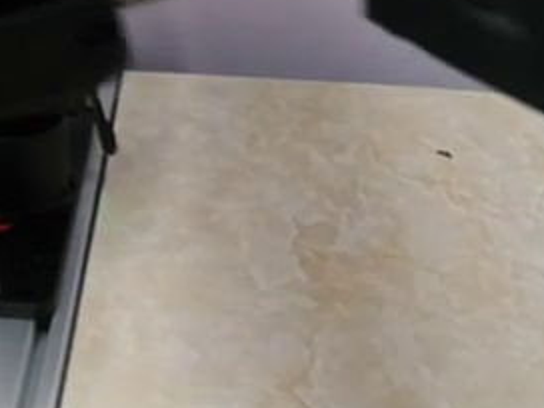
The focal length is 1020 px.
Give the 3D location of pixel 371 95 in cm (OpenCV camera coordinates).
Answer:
(7.3, -8.0, 74.8)

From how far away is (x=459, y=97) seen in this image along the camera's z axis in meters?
0.758

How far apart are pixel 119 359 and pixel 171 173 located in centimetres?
16.9

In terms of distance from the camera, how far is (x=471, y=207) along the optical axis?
25.40 inches

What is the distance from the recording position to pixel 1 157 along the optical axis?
0.554m

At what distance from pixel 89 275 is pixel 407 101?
0.970 ft

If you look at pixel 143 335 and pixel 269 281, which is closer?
pixel 143 335

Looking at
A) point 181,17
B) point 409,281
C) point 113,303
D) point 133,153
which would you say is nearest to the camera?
point 113,303

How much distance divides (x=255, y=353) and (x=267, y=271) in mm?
67

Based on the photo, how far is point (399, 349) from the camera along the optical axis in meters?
0.536

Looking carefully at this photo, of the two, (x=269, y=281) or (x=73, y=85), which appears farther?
(x=269, y=281)

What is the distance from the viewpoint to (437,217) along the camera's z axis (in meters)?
0.633

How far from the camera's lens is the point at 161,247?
58.7 cm

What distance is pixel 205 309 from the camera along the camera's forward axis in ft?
1.797

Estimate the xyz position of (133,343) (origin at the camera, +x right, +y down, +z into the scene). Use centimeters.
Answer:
(-7.2, 7.2, 52.2)

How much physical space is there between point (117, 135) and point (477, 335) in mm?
277

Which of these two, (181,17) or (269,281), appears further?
(181,17)

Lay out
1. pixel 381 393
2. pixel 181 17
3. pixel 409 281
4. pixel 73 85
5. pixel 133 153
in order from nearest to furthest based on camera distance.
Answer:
pixel 73 85, pixel 381 393, pixel 409 281, pixel 133 153, pixel 181 17

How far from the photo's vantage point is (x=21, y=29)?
0.581ft

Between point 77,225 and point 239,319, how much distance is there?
4.81 inches

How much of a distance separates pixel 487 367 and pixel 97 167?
27.5cm

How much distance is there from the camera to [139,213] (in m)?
0.611

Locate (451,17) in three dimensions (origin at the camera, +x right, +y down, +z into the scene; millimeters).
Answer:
(30, -31, 170)
